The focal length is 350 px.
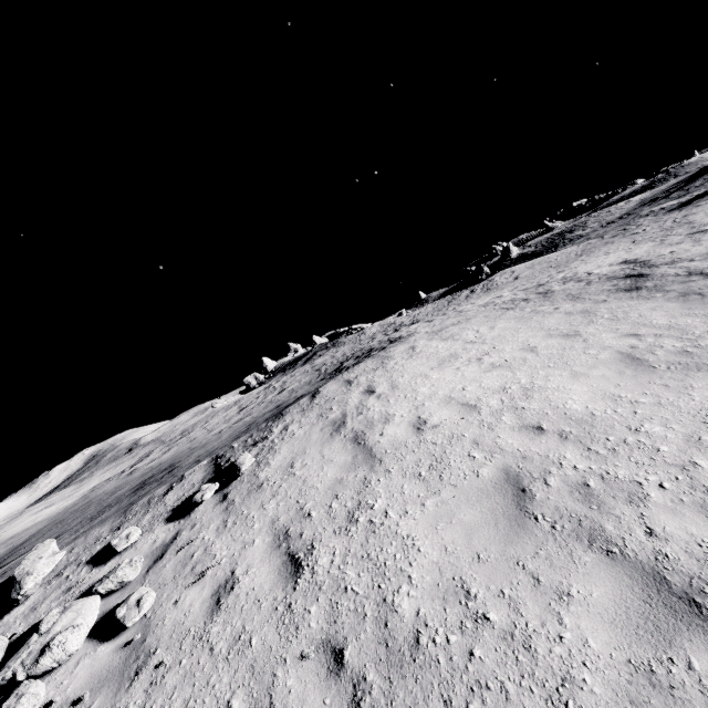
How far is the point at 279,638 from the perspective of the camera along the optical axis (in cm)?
391

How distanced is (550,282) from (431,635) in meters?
19.4

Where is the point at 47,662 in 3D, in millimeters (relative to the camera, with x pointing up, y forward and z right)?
(-3913, 4496, -3899)

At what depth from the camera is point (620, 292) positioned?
37.0 feet

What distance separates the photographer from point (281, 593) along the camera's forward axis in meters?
4.44

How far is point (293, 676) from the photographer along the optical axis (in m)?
3.50

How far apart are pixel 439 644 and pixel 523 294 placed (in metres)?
17.7

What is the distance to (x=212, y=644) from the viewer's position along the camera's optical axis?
4.15 meters

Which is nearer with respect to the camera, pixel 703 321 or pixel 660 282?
pixel 703 321

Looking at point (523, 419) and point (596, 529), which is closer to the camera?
point (596, 529)

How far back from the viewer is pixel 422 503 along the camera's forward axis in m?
4.96

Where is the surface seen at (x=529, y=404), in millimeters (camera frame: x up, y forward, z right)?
(-897, 6309, 3125)

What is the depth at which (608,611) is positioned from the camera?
3.05 m

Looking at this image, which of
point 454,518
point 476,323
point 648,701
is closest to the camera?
point 648,701

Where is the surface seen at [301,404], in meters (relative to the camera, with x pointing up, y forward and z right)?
(-1.43, 10.09, -1.50)

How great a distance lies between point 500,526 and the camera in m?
4.20

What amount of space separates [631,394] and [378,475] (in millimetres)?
4240

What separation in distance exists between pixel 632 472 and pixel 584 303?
8.88 meters

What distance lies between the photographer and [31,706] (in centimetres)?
411

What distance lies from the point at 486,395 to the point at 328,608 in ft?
15.6

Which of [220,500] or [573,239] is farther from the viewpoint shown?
[573,239]

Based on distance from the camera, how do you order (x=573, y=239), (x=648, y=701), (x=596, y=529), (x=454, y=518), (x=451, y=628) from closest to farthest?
1. (x=648, y=701)
2. (x=451, y=628)
3. (x=596, y=529)
4. (x=454, y=518)
5. (x=573, y=239)

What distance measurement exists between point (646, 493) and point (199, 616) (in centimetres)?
560
